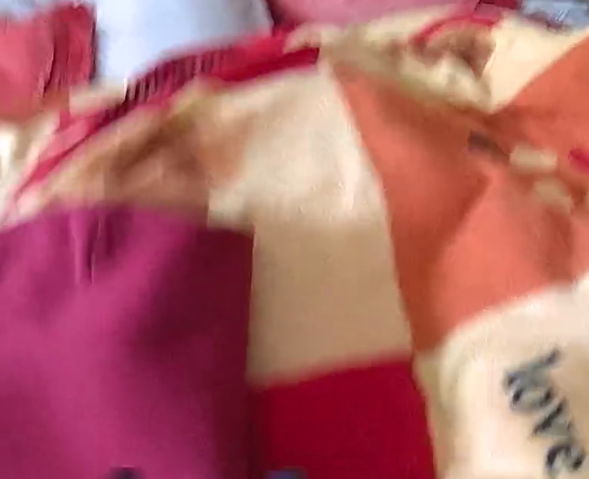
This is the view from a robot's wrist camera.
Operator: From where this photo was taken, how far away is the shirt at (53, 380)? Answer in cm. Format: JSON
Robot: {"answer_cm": 17.8}
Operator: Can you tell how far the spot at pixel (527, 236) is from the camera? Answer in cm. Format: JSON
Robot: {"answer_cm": 21.3}
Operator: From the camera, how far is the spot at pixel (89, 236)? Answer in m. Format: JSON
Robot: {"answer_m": 0.222}
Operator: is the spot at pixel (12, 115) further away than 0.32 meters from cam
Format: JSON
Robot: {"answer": true}
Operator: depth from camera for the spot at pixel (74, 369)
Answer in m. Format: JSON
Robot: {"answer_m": 0.176}
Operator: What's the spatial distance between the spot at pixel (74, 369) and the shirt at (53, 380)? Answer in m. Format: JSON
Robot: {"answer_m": 0.014}
